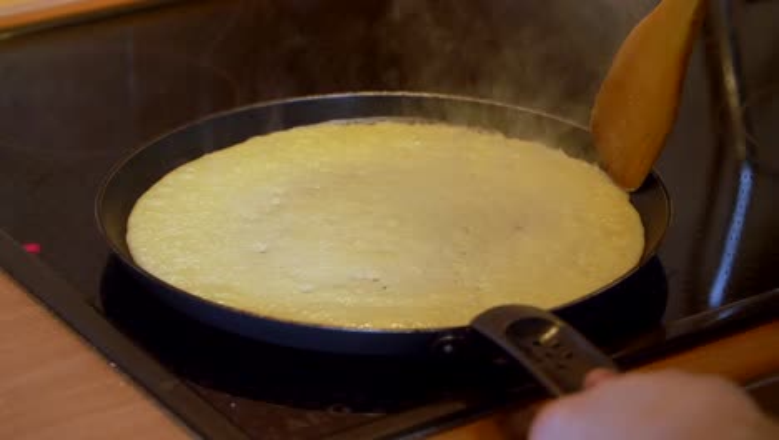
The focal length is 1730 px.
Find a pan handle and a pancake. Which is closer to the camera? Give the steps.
Pan handle: pixel (543, 345), depth ≈ 63.7 cm
Pancake: pixel (387, 225), depth ≈ 79.5 cm
Compare the depths: 63.7 < 79.5
Closer to the camera: pan handle
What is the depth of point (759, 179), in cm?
88.2
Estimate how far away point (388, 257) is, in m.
0.764
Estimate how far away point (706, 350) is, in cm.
70.5
